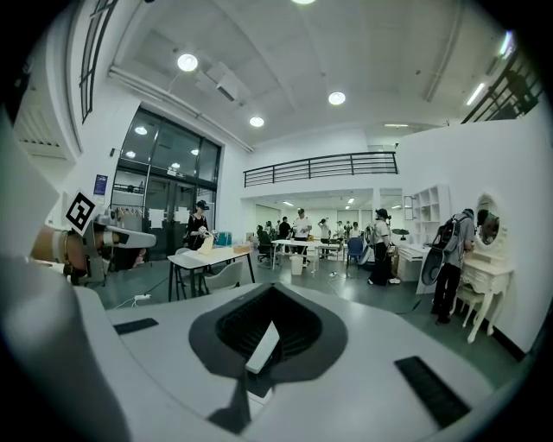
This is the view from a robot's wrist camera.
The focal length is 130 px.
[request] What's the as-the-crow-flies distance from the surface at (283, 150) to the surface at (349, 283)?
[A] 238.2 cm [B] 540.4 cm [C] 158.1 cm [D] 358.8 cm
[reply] [B] 540.4 cm
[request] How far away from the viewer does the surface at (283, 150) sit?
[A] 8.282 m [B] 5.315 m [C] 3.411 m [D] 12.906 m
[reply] [B] 5.315 m
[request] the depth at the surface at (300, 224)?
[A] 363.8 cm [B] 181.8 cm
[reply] [A] 363.8 cm
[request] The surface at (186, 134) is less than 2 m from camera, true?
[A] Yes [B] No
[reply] [B] No
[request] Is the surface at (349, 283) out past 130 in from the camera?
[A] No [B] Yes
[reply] [A] No
